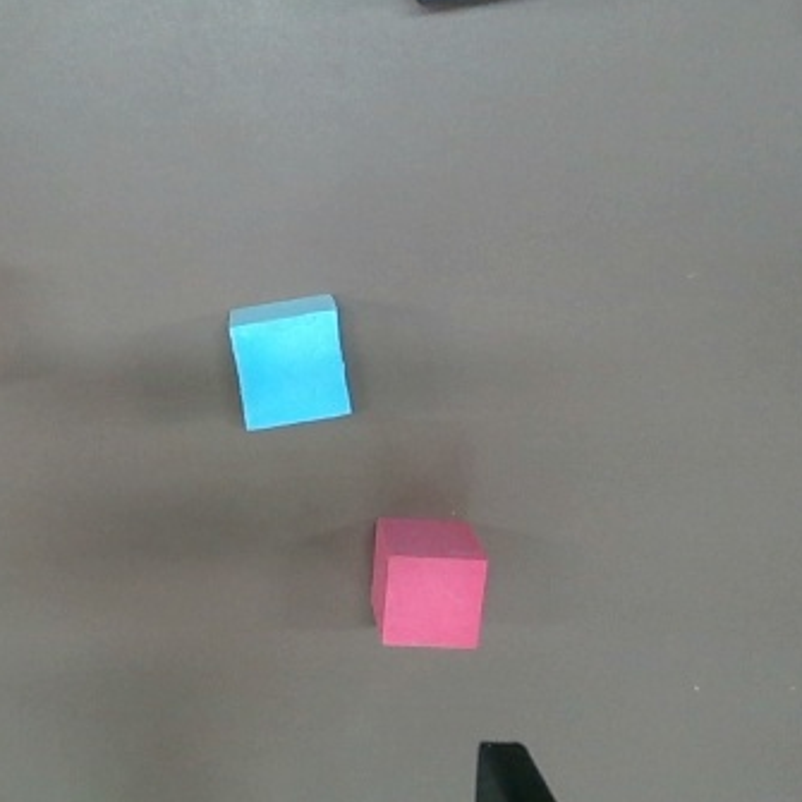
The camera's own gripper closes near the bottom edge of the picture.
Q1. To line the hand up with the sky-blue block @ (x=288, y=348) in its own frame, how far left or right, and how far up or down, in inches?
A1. Move the gripper 0.9 inches right and 2.6 inches up.

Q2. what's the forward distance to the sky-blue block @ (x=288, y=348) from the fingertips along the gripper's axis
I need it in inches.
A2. Approximately 13.6 inches.

